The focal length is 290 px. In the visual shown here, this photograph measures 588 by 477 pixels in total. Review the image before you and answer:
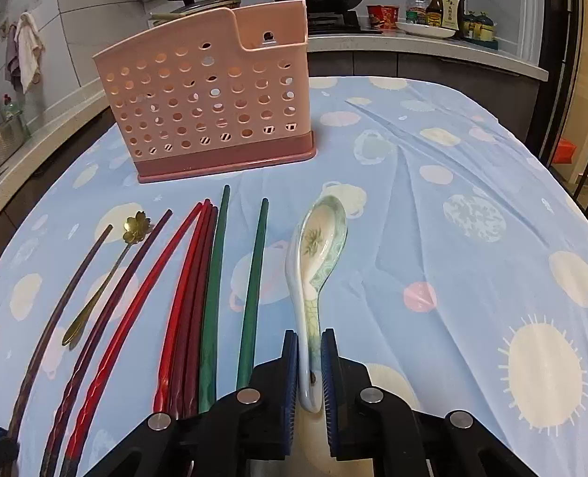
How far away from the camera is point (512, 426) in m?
0.082

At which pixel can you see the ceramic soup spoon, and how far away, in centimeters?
(320, 245), 16.3 centimeters

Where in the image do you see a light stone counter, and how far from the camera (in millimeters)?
(426, 46), 580 millimeters

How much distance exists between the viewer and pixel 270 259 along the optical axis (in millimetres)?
171

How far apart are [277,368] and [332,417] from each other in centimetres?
2.8

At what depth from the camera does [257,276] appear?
162 millimetres

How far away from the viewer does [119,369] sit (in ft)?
0.418

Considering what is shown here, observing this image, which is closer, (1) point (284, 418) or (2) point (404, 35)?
(1) point (284, 418)

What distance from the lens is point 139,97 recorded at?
0.203m

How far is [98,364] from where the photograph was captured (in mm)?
130

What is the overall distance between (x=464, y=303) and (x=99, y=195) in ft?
1.141

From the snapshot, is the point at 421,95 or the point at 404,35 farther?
the point at 404,35

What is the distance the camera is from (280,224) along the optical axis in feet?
0.631

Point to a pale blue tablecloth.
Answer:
(472, 253)

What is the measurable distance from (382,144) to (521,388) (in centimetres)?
23.3

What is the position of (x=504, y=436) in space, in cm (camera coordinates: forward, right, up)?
(8.0, 9.4, -8.6)

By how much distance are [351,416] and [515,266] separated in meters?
0.152

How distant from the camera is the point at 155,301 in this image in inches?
6.25

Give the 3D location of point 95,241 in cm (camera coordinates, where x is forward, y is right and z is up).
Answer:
(21.0, -17.4, 0.2)

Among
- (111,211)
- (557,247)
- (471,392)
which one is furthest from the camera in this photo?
(111,211)
